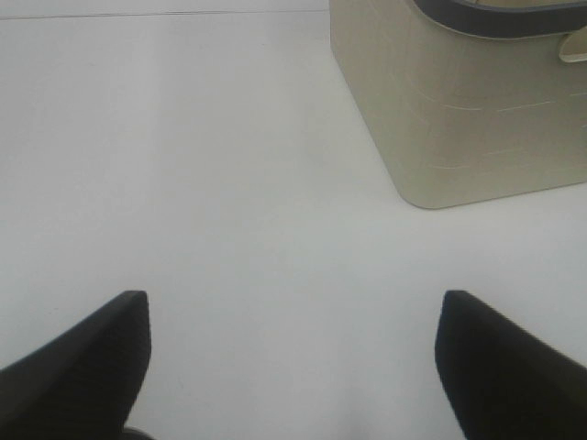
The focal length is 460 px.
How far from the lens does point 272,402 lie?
1.112ft

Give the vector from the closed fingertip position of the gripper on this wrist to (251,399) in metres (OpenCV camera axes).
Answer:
(-0.031, 0.113, 0.220)

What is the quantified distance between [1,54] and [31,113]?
14.7cm

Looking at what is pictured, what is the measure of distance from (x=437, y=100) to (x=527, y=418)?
0.947 ft

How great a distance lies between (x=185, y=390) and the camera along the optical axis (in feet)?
1.136

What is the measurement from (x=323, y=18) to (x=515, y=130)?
389 mm

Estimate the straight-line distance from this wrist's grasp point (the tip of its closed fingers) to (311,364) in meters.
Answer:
0.253

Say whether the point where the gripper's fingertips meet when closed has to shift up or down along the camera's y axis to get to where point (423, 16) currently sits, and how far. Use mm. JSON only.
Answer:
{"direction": "up", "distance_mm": 155}

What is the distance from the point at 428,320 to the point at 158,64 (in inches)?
17.98

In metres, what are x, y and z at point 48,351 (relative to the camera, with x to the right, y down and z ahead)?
(-0.045, 0.027, 0.084)

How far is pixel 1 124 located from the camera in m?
0.531

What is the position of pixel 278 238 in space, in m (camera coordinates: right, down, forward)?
(-0.014, 0.032, 0.429)

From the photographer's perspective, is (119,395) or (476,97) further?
(476,97)

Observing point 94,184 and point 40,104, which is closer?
point 94,184

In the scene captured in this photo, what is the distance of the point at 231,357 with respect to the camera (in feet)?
1.183

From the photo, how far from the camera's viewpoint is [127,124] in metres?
0.528

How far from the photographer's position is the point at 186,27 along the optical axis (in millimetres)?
657

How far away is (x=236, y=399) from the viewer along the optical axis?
341 millimetres

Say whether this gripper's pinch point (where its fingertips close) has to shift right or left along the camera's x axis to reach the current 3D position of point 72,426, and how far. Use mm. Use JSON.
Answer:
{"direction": "left", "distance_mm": 39}

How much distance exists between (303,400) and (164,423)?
101mm

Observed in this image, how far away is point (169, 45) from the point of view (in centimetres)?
62.9

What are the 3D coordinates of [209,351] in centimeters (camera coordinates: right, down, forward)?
(-6.6, 11.7, 36.4)

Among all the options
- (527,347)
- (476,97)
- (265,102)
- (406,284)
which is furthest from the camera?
(265,102)

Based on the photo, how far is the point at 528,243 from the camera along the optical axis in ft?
1.385

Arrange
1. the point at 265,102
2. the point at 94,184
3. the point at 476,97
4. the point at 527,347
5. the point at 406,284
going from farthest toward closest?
1. the point at 265,102
2. the point at 94,184
3. the point at 406,284
4. the point at 476,97
5. the point at 527,347

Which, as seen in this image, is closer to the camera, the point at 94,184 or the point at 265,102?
the point at 94,184

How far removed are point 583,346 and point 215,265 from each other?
1.003ft
